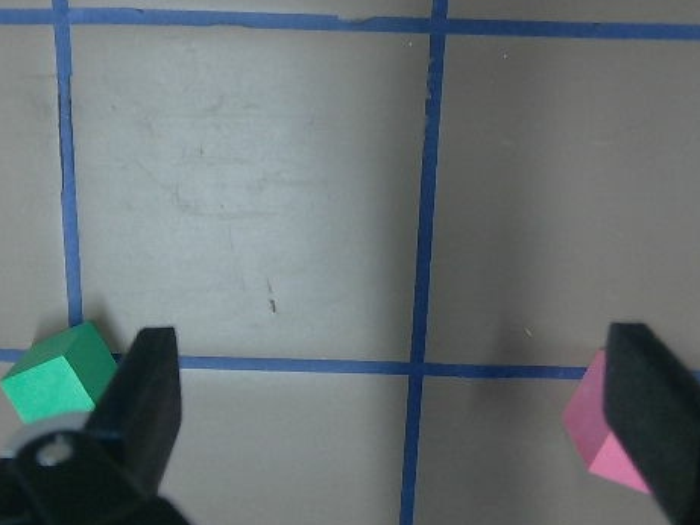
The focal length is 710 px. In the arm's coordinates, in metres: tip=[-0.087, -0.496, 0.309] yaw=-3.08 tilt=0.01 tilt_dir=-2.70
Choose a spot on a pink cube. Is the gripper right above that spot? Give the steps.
Pink cube: at (599, 448)
Going straight down, the gripper lands at: (364, 130)
Gap right in the image ~ 0.146 m
Gap up in the image ~ -0.200 m
Image right, in the arm's axes = (cos(yaw), sin(yaw)) = (cos(-3.08), sin(-3.08)) = (-0.998, -0.062)
Image up, in the arm's axes = (-sin(yaw), cos(yaw)) = (0.062, -0.998)
Move = gap right * image right + gap up * image up = 0.146 * (-0.998, -0.062) + (-0.200) * (0.062, -0.998) = (-0.158, 0.191) m
New position = tip + move = (-0.087, -0.496) + (-0.158, 0.191) = (-0.245, -0.305) m
Length of the move = sqrt((-0.158)**2 + 0.191**2) = 0.248 m
Lined up (within 0.02 m)? 0.248 >= 0.02, so no
